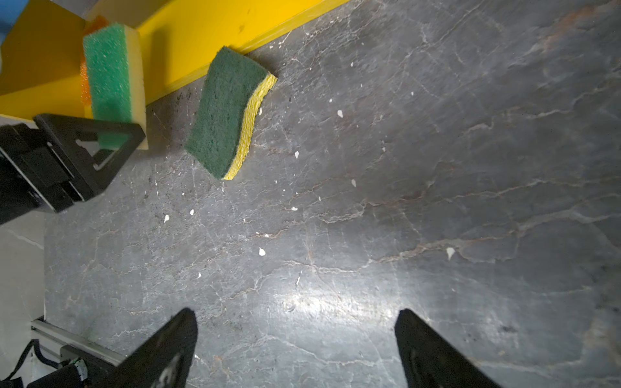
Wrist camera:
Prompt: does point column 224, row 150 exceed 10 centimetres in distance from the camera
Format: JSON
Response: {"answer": true}

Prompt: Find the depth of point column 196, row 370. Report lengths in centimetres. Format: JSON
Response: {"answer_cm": 26.1}

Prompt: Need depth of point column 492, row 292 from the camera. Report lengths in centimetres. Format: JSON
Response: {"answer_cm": 13.7}

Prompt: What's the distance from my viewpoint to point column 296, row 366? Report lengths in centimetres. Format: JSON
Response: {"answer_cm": 20.0}

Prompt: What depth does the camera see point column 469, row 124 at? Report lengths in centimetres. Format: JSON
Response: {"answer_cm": 14.5}

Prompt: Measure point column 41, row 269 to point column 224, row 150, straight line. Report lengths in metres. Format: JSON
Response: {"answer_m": 0.709}

